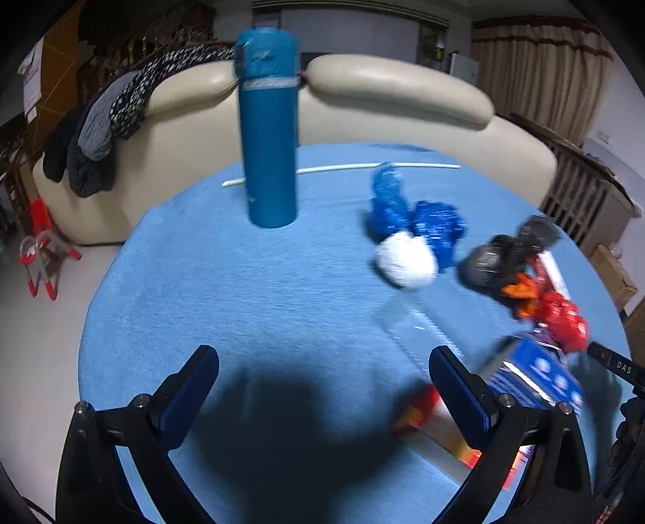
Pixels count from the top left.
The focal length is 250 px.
Which one is more distant from the lens: the cream leather sofa at pixel (402, 93) or the spot at (297, 273)? If it isn't there, say 'skip'.
=> the cream leather sofa at pixel (402, 93)
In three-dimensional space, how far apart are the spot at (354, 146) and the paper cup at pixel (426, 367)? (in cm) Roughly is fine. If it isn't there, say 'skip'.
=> skip
Point to the white crumpled paper ball. If it isn't there, say 'skip'.
=> (406, 259)
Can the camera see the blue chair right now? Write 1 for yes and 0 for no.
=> 0
Locate a round table with one point. If it isn't there, say 'skip'.
=> (249, 289)
